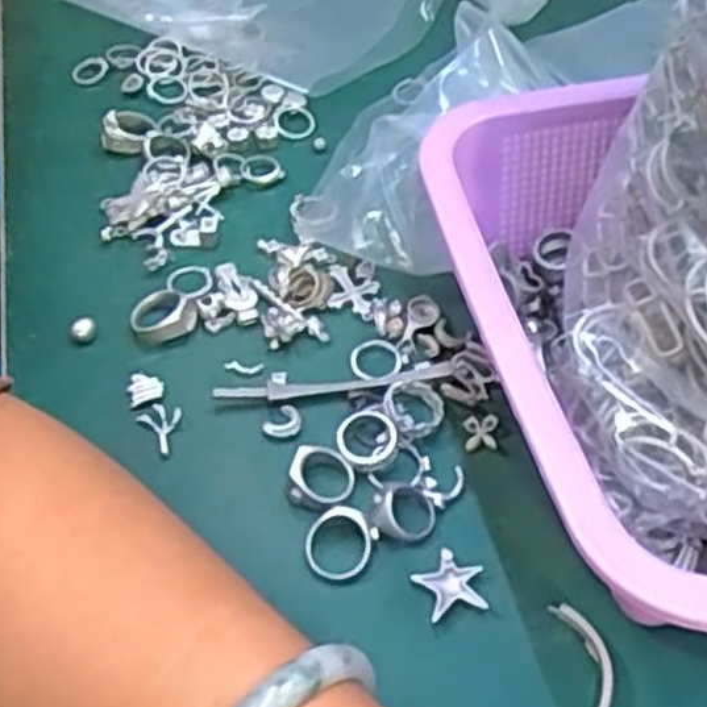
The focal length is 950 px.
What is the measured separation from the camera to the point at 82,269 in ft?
1.403

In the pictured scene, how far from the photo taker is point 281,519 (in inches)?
13.92

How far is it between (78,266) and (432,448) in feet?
0.599

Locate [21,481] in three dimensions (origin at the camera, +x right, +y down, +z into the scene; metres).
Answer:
(-0.099, 0.038, 0.285)

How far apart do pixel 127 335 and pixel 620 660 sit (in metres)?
0.229

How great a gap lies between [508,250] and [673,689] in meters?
0.181

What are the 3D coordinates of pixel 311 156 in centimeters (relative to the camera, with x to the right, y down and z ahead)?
(-2.2, -10.2, 48.1)

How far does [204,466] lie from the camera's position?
0.368m

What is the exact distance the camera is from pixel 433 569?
33.9 cm

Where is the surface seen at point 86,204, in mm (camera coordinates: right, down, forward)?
(-129, -72, 452)

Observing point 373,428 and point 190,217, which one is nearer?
point 373,428

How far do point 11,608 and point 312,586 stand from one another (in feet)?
0.362

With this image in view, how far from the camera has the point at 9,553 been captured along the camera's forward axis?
269mm

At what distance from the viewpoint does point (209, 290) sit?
0.416 meters

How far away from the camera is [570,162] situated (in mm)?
397

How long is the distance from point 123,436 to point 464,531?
137 millimetres

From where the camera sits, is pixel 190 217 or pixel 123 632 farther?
pixel 190 217

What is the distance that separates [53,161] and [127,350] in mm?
137

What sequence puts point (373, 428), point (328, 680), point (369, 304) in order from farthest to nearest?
point (369, 304) → point (373, 428) → point (328, 680)

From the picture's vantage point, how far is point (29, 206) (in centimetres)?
45.8

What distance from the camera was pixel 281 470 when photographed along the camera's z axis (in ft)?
1.189

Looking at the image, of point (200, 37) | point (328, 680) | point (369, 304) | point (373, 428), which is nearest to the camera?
point (328, 680)

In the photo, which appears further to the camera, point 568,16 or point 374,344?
point 568,16
